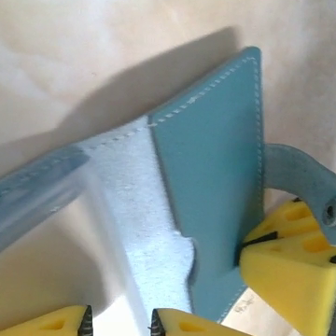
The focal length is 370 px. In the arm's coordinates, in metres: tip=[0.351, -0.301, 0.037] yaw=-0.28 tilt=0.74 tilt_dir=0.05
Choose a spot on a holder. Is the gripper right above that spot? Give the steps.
Holder: at (209, 178)
Spot straight below the gripper: (77, 294)
Error right in the picture ≈ 0.050 m
Error up in the picture ≈ 0.030 m
Picture right, in the arm's axes = (cos(yaw), sin(yaw)) = (cos(-0.28), sin(-0.28)) = (0.961, -0.276)
Picture up, in the arm's axes = (-sin(yaw), cos(yaw)) = (0.276, 0.961)
Move = error right × picture right + error up × picture up = 0.050 × (0.961, -0.276) + 0.030 × (0.276, 0.961) = (0.056, 0.015) m
New position = tip + move = (0.351, -0.301) + (0.056, 0.015) = (0.407, -0.286) m
Distance to move = √(0.056² + 0.015²) = 0.058 m
Lined up (within 0.02 m)? 0.058 ≥ 0.02, so no
